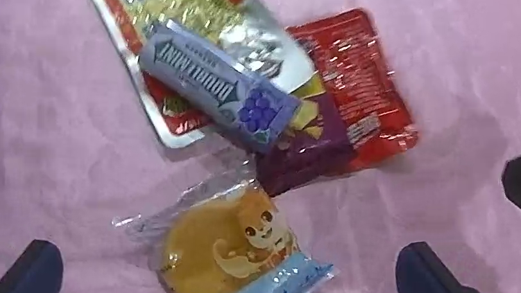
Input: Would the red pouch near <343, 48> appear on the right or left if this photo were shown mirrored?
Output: Left.
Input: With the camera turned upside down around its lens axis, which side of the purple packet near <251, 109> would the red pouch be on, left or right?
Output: Left.
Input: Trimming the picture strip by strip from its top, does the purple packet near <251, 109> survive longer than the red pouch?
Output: Yes.
